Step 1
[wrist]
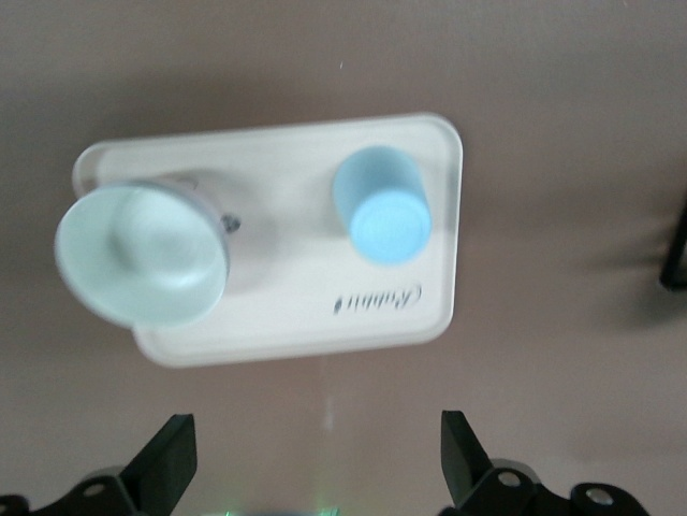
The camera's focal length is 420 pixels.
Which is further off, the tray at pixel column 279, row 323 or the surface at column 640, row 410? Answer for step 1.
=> surface at column 640, row 410
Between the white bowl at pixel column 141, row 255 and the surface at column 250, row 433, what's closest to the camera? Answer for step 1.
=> white bowl at pixel column 141, row 255
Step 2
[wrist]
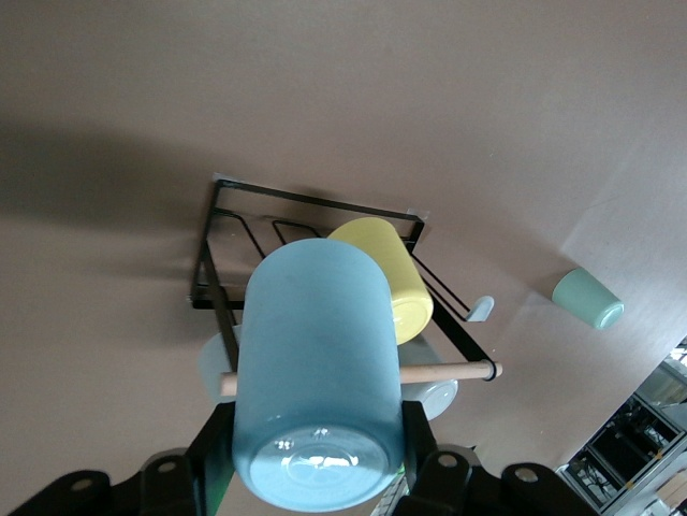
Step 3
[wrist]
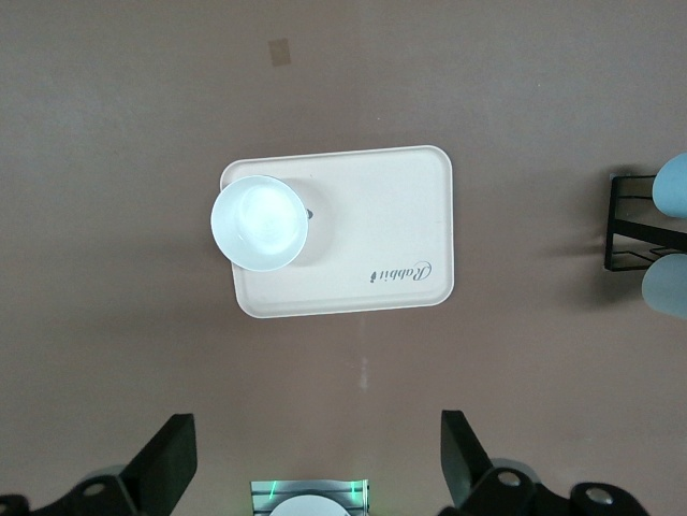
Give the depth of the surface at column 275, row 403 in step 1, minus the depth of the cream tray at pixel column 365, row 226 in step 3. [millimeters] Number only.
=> -103
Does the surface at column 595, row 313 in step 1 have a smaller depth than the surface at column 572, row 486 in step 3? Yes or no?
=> Yes
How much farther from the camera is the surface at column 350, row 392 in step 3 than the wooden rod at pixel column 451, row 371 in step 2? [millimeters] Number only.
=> 299
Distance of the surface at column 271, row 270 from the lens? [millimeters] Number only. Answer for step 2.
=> 179
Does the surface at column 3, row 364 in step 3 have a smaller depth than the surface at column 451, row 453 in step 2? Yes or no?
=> No
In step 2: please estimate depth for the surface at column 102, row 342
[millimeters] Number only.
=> 399
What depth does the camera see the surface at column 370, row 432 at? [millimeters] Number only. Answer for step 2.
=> 123
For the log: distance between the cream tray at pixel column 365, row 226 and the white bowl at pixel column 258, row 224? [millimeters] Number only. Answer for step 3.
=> 144
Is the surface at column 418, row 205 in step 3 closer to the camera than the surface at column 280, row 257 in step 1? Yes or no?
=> No
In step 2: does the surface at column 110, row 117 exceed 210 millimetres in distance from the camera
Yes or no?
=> Yes
